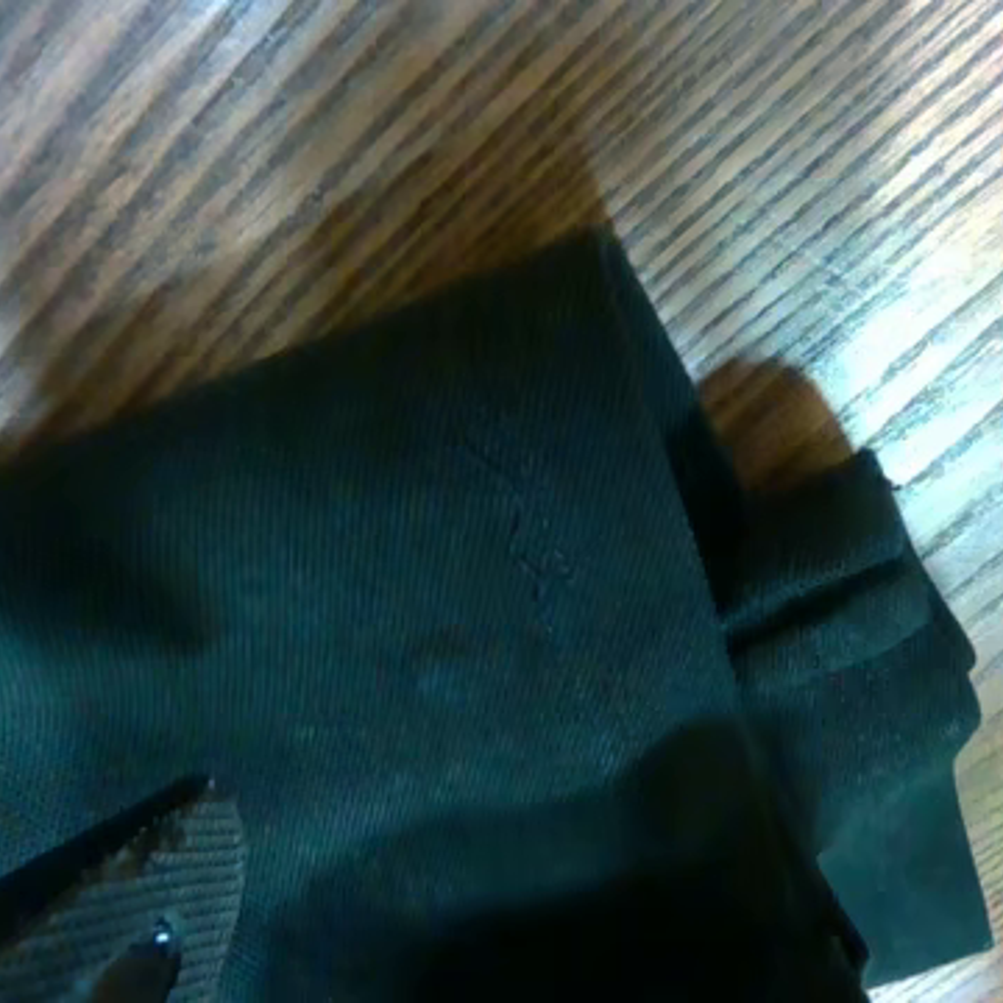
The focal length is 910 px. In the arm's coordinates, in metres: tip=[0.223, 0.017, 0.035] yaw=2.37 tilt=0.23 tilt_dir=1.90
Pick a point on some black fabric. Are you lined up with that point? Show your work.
Black fabric: pixel (399, 586)
Spot straight below the gripper: (593, 661)
Error right in the image ≈ -0.023 m
Error up in the image ≈ 0.012 m
Image right, in the arm's axes = (cos(yaw), sin(yaw)) = (cos(2.37), sin(2.37)) = (-0.717, 0.697)
Image up, in the arm's axes = (-sin(yaw), cos(yaw)) = (-0.697, -0.717)
Move = error right × image right + error up × image up = -0.023 × (-0.717, 0.697) + 0.012 × (-0.697, -0.717) = (0.008, -0.025) m
Goal = tip + move = (0.223, 0.017) + (0.008, -0.025) = (0.231, -0.008) m
Distance to move = √(0.008² + (-0.025)²) = 0.026 m
Lined up (within 0.02 m)? 0.026 ≥ 0.02, so no
